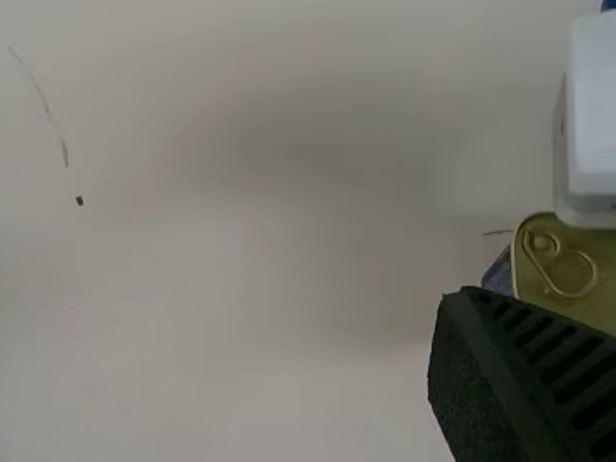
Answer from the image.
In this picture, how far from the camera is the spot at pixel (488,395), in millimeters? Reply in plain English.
The camera sees the spot at pixel (488,395) at a depth of 91 mm.
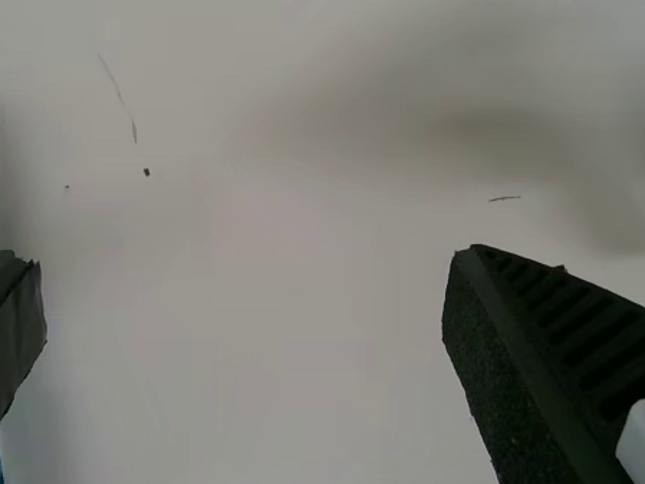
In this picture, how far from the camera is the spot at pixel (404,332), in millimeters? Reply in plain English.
The camera sees the spot at pixel (404,332) at a depth of 375 mm.
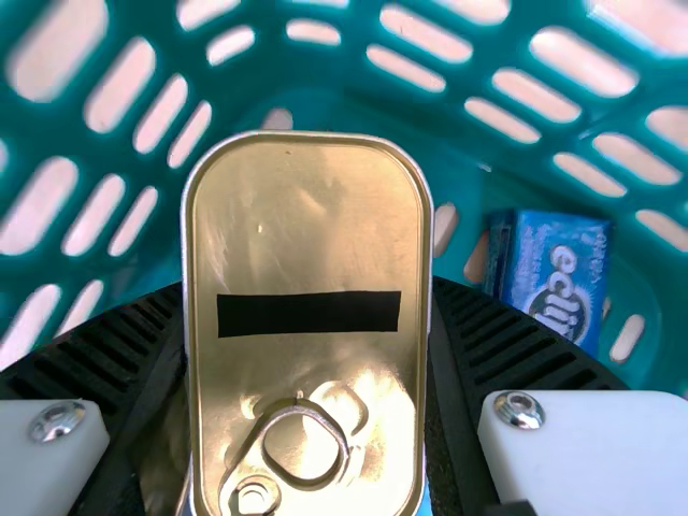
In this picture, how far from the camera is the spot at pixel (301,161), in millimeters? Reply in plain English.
The camera sees the spot at pixel (301,161) at a depth of 97 mm.
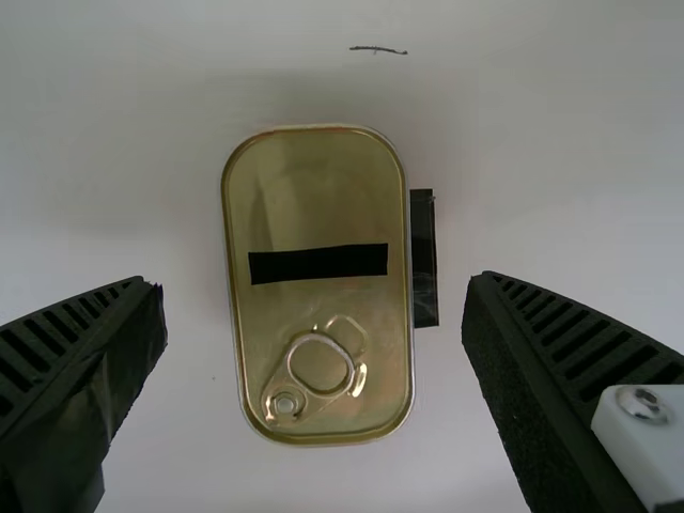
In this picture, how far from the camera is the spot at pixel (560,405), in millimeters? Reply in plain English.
The camera sees the spot at pixel (560,405) at a depth of 72 mm.
